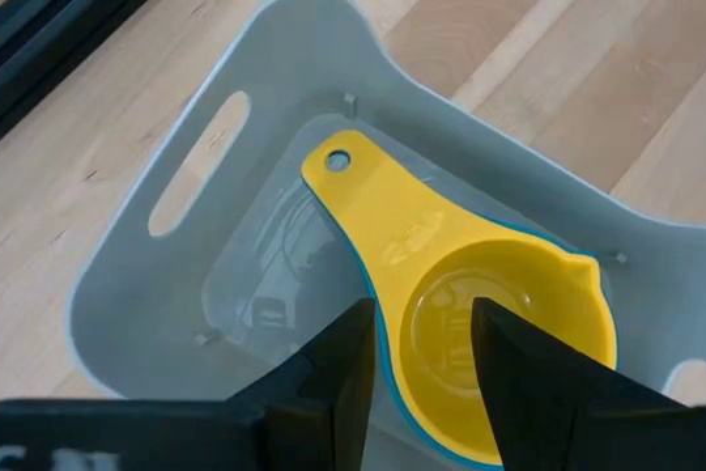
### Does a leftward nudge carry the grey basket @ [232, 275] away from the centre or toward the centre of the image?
away from the centre

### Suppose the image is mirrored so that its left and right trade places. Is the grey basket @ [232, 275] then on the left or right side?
right

